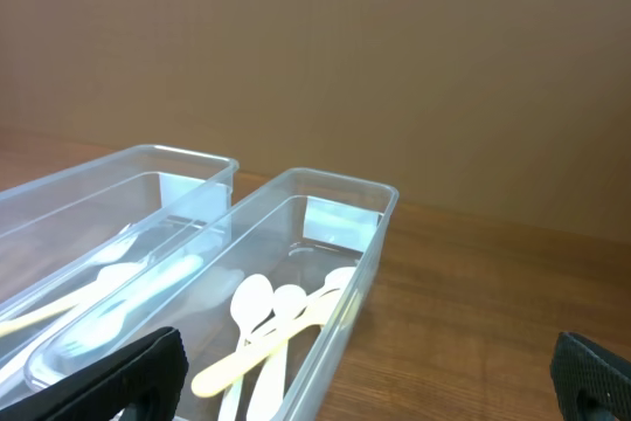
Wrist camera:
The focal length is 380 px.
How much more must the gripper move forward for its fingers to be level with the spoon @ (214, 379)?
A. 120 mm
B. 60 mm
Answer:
A
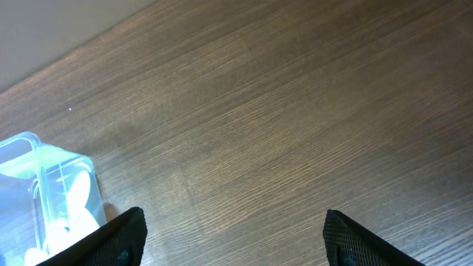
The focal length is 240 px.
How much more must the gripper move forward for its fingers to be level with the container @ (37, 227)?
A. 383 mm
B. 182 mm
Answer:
B
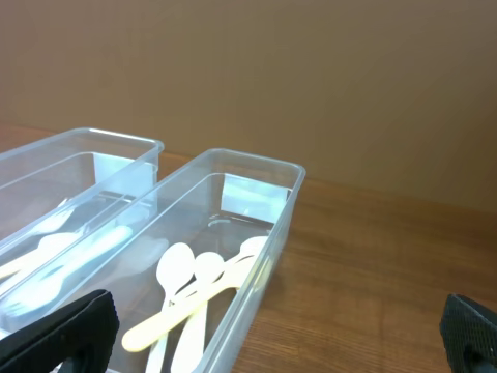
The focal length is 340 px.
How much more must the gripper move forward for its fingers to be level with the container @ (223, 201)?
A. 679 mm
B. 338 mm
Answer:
B
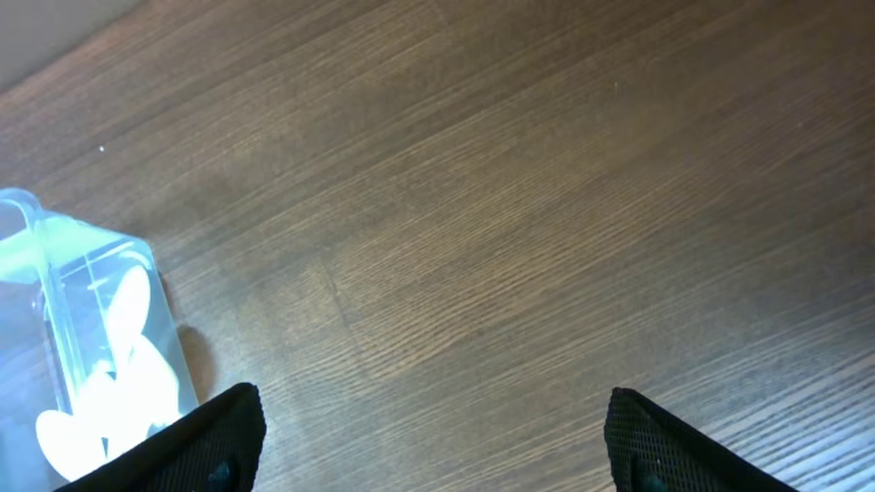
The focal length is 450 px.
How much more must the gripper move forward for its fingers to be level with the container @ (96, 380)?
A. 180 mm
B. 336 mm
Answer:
A
